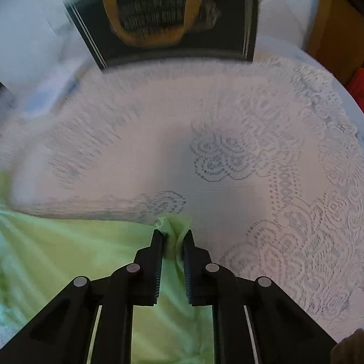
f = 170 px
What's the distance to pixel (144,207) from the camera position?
0.169 metres
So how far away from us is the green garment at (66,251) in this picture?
0.156 metres
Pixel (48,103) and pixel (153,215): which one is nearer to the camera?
pixel (153,215)
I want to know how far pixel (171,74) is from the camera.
0.231 metres
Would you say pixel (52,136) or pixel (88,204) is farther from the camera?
pixel (52,136)
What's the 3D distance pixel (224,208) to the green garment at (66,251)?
0.182 metres
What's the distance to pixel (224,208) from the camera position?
0.162 metres
